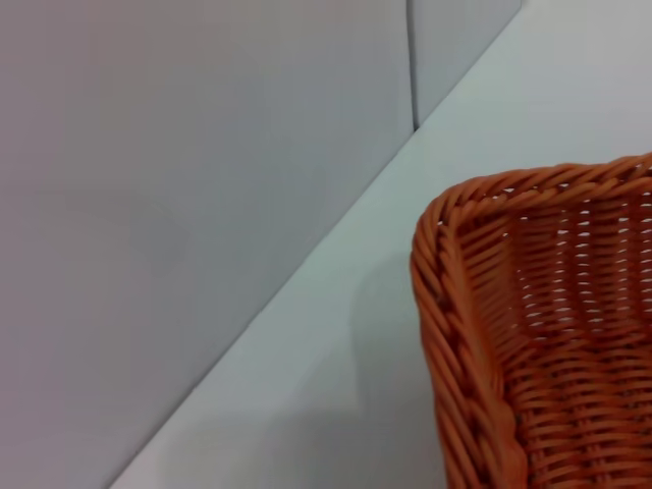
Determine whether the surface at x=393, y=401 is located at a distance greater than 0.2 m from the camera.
Yes.
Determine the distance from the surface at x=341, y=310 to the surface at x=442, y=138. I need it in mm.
Around 154 mm.
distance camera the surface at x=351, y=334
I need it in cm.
Close to 34 cm.
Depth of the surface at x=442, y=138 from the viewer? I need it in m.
The depth is 0.43 m.
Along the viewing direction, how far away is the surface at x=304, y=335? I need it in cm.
Close to 35 cm.
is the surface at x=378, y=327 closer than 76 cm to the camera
Yes.
